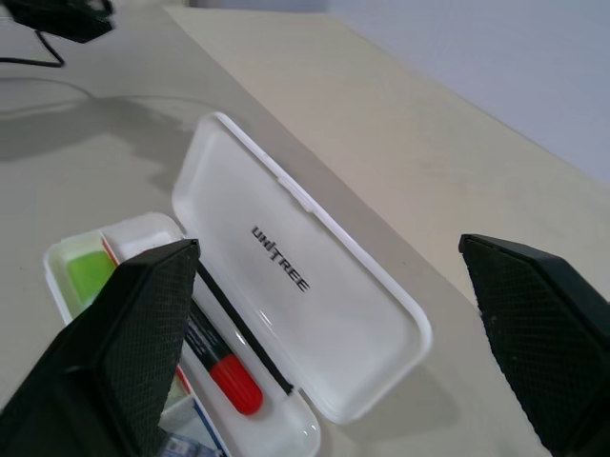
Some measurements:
The point at (x=581, y=355) appears at a camera distance of 6.0 centimetres.
Seen from the camera, the point at (x=254, y=437) lies at a depth of 19.7 centimetres.
The picture puts the point at (x=223, y=301) at a depth of 23.9 centimetres.
